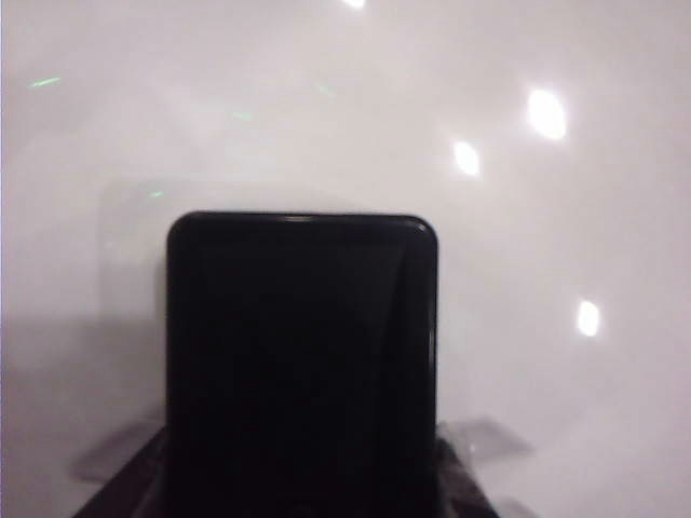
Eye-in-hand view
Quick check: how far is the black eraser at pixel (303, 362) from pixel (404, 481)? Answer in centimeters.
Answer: 3.0
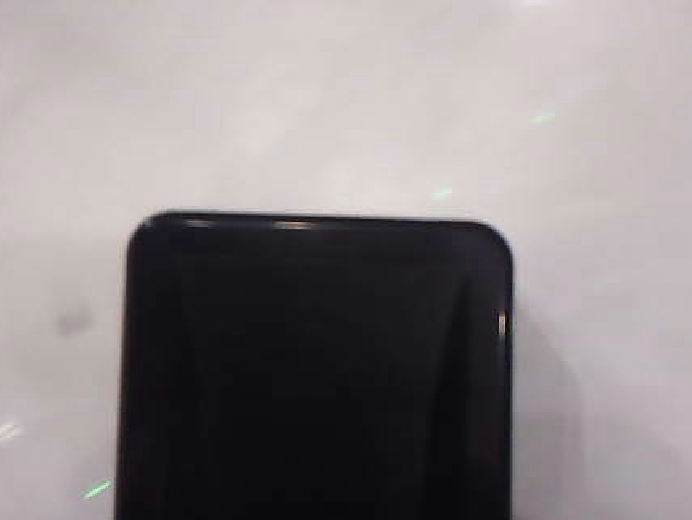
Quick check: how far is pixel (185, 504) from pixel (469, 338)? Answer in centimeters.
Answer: 4.2
